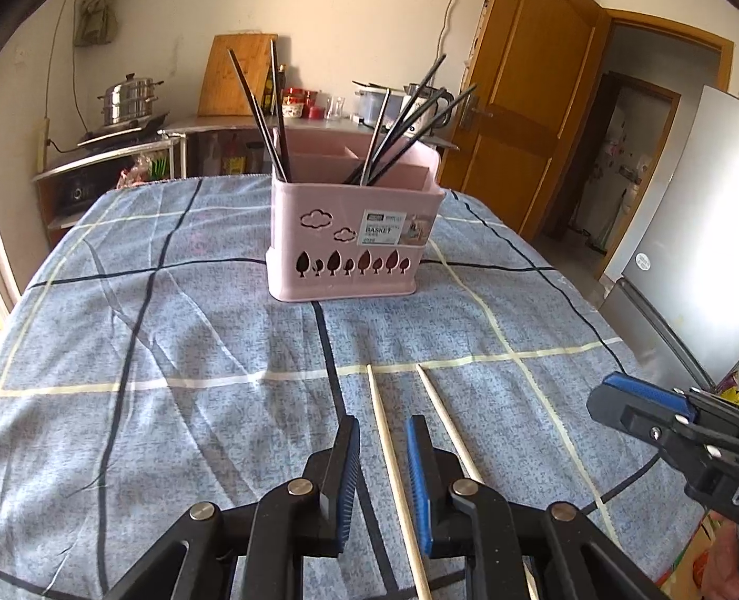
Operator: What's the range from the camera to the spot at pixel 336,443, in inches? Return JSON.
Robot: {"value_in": 3.9}
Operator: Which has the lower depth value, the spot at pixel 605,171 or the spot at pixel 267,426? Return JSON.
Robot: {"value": "spot at pixel 267,426"}
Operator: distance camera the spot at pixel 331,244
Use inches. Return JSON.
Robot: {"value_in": 10.6}
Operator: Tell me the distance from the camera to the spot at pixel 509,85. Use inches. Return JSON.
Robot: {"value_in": 46.4}
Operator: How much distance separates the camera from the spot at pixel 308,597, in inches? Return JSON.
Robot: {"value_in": 4.2}
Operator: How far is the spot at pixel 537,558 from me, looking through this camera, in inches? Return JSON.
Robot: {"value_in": 1.9}
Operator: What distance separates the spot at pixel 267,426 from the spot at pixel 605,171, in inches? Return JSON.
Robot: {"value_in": 152.7}
